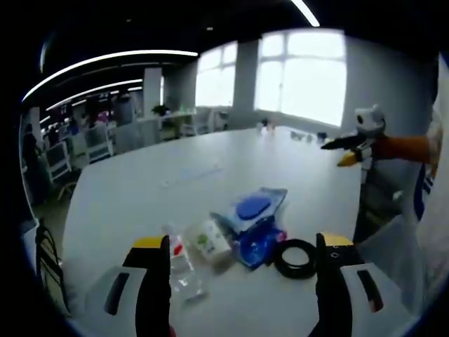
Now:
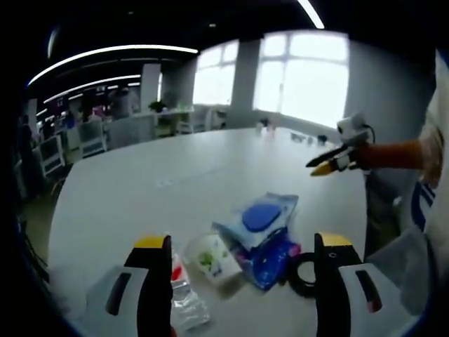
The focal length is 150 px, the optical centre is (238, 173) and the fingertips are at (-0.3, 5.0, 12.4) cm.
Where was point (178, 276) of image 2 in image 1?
[179, 252]
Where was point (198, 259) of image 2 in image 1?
[195, 240]
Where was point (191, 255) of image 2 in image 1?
[191, 238]
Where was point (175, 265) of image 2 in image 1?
[177, 244]
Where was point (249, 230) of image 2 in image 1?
[241, 218]
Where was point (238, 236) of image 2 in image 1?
[231, 223]
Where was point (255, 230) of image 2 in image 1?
[245, 218]
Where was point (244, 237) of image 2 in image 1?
[235, 224]
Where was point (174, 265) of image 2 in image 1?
[175, 245]
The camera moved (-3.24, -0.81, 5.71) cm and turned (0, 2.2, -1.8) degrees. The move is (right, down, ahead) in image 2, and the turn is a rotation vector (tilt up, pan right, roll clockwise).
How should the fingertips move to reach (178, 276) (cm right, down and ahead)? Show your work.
Match in image 1: (179, 252)
Lens distortion: too large to triangulate
Depth ≈ 15.8 cm
Right of the camera ≈ -8.3 cm
Down from the camera ≈ 14.2 cm
From the fingertips = (right, down, depth) - fingertips = (-8.3, 14.2, 15.8) - (-0.3, 5.0, 12.4) = (-8.0, 9.2, 3.4) cm
Would closing now pinch that exact spot? no
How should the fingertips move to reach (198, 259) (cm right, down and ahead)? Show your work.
Match in image 1: (195, 240)
Lens distortion: too large to triangulate
Depth ≈ 19.3 cm
Right of the camera ≈ -6.1 cm
Down from the camera ≈ 13.0 cm
From the fingertips = (right, down, depth) - fingertips = (-6.1, 13.0, 19.3) - (-0.3, 5.0, 12.4) = (-5.8, 8.0, 6.9) cm
Would closing now pinch that exact spot? no
